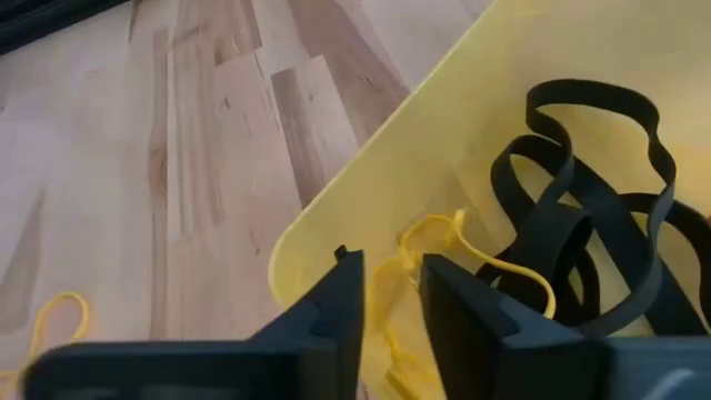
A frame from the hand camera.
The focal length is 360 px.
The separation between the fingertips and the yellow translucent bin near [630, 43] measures 19cm.
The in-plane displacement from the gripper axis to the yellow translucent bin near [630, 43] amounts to 13cm right and 7cm up.
